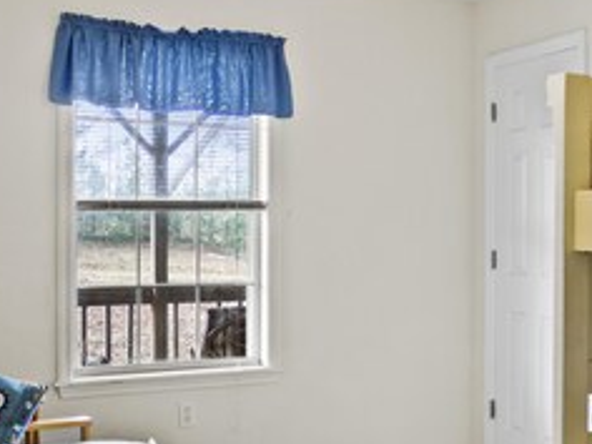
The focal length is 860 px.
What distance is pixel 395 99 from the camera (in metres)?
4.32

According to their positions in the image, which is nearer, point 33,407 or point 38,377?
point 33,407

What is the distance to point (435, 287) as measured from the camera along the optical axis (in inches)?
173

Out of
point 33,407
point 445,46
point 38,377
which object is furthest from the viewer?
point 445,46

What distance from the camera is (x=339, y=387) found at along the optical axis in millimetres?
4179

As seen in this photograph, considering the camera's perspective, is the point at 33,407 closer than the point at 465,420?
Yes

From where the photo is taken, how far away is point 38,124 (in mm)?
3721

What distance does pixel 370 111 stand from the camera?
426 centimetres

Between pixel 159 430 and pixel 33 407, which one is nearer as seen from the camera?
pixel 33 407

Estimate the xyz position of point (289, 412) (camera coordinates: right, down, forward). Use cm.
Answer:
(-2, 91, 407)

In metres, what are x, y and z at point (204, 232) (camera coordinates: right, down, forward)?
(-0.41, 0.05, 4.02)

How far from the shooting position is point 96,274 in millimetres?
3851

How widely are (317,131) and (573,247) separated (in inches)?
84.3

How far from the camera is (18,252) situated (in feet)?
12.1

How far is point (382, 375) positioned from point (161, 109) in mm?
1678

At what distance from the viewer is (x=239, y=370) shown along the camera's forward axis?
4005 mm

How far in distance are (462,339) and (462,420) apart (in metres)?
0.43

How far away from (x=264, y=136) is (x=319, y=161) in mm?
290

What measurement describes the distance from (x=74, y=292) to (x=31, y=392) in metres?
0.69

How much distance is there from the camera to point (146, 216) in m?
3.92

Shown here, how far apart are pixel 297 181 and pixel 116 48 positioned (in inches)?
39.3

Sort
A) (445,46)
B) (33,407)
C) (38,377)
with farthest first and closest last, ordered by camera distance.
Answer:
(445,46)
(38,377)
(33,407)

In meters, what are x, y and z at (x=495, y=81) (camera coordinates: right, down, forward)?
(1.01, -0.70, 4.30)
